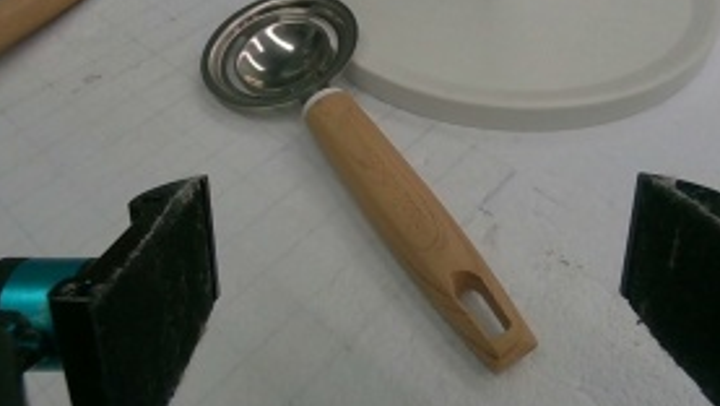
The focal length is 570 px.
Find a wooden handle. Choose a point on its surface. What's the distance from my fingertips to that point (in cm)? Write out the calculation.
Where the fingertips would meet: pixel (406, 219), depth ≈ 11.2 cm
Wooden handle: pixel (419, 232), depth ≈ 18.2 cm
Ahead = object depth - fingertip depth = 18.2 - 11.2 = 7.0 cm
Right of the fingertips ≈ 1.0 cm
Down from the fingertips ≈ 0.8 cm
Distance = √(ahead² + right² + down²) = √(7.0² + 1.0² + 0.8²) = 7.1 cm
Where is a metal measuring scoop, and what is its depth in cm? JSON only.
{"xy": [279, 50], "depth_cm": 25.6}
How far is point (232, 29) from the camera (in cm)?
26.7
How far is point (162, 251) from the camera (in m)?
0.08
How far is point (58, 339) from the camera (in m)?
0.07
